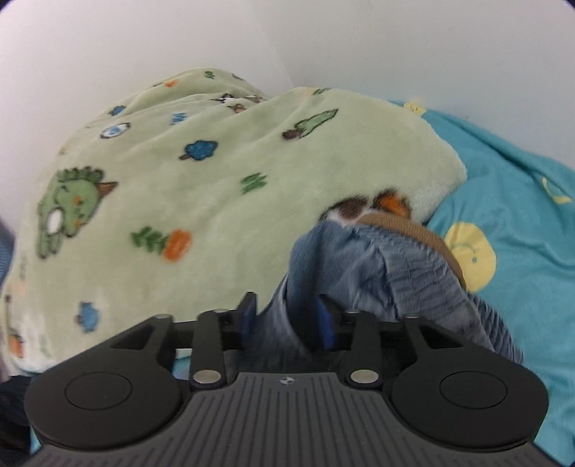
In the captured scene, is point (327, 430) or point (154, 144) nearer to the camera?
point (327, 430)

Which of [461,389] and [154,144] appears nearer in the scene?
[461,389]

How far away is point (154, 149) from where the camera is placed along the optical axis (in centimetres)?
35.4

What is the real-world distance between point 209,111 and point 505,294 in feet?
1.59

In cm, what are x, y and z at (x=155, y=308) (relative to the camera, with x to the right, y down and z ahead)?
(-13.9, 7.9, 24.8)

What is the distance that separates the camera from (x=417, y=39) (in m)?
0.31

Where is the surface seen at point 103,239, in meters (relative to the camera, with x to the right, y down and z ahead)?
(-0.237, 0.008, 0.284)

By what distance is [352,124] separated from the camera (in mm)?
278

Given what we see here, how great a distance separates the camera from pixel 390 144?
0.24 meters

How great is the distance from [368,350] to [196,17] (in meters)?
0.92

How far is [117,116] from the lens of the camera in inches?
20.12

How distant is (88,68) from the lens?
522mm

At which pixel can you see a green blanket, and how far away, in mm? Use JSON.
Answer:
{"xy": [180, 172], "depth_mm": 326}

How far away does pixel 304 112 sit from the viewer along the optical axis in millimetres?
369

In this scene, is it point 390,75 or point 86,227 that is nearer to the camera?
point 86,227

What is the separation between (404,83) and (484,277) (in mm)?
409

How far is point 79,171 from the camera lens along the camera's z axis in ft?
1.09

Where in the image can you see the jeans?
(359, 266)

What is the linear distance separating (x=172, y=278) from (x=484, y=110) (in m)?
0.48
